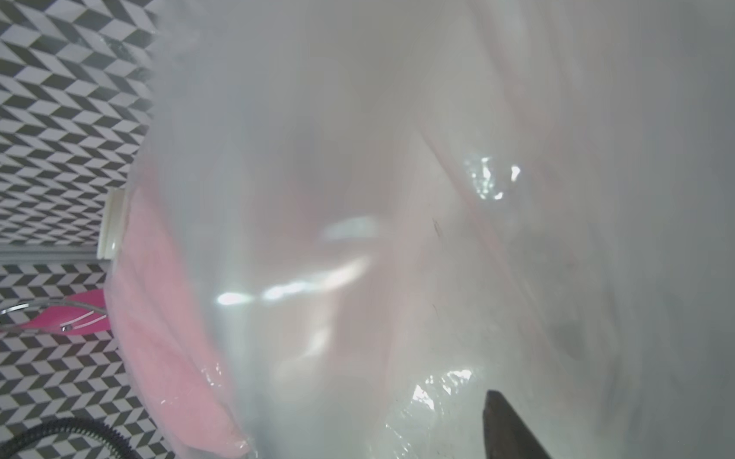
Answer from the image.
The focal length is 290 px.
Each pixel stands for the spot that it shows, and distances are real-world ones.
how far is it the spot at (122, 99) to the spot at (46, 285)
About 50.9 centimeters
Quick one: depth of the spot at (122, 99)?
About 39.5 centimeters
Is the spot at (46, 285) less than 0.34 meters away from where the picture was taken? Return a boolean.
False
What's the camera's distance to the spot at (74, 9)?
About 30.6 centimeters
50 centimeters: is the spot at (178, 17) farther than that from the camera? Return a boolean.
False
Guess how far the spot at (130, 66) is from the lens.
About 36.0 centimeters
